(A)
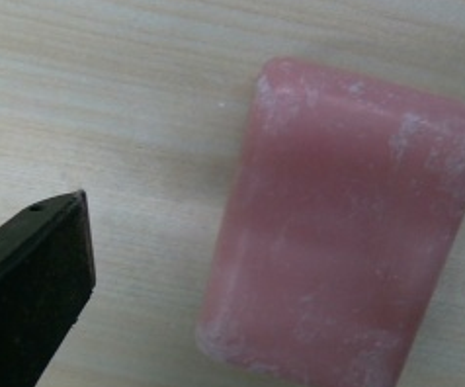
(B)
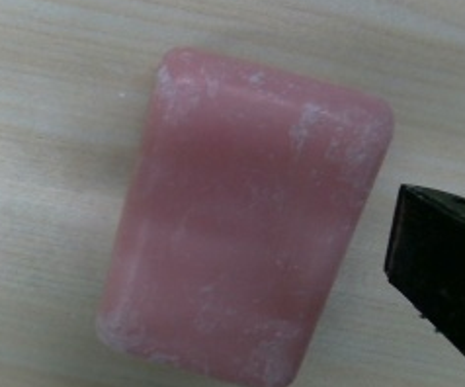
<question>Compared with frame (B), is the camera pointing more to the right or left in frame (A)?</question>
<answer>Left</answer>
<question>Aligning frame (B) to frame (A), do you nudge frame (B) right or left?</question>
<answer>Right</answer>
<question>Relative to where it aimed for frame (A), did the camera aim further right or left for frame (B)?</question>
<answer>Right</answer>
